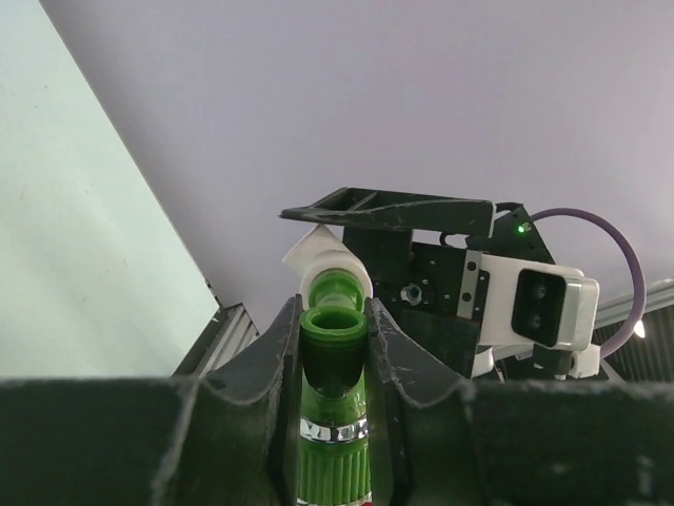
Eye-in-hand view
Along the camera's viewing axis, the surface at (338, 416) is 13.3 cm out.
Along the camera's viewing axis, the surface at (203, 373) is 67.5 cm out.
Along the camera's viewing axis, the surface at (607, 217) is 78.3 cm out.
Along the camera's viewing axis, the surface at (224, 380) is 7.9 cm out.
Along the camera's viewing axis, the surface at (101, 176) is 62.1 cm out.
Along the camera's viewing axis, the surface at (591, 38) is 67.5 cm out.
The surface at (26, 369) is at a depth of 40.7 cm.
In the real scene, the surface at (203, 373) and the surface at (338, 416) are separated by 60.3 cm, point to point.
